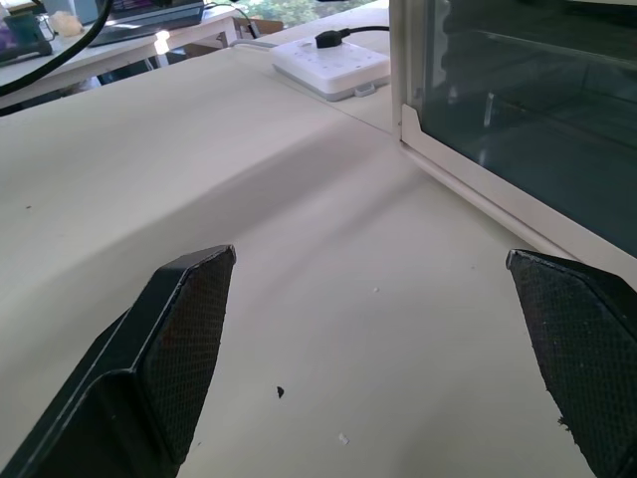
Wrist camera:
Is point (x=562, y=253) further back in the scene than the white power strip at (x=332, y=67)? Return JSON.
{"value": false}
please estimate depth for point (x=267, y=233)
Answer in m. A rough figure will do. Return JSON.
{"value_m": 0.29}
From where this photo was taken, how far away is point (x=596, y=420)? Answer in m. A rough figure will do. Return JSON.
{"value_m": 0.07}
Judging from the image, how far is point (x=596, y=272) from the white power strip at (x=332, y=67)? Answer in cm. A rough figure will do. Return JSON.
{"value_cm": 44}
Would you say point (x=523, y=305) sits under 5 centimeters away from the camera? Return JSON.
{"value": false}
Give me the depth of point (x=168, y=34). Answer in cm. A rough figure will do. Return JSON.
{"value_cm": 103}
